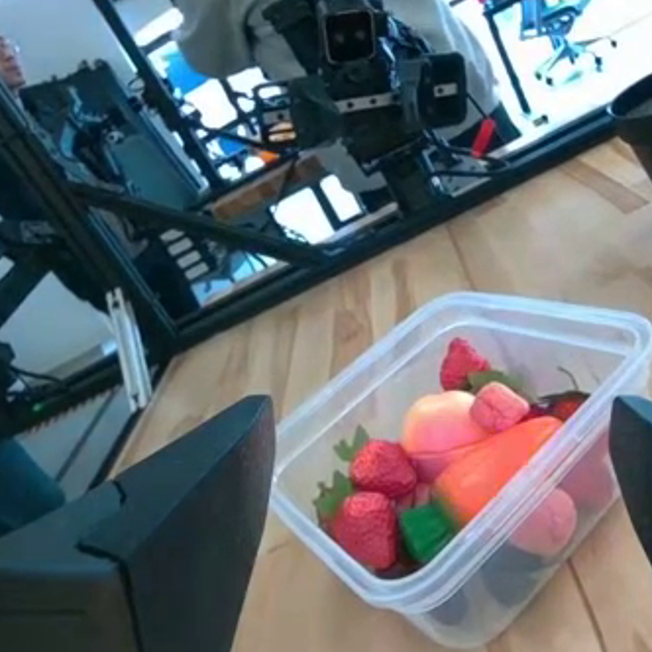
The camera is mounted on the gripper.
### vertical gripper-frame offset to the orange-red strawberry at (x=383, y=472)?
down 125 millimeters

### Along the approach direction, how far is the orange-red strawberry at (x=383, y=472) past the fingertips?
171 millimeters

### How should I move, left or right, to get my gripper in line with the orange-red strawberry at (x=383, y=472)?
left

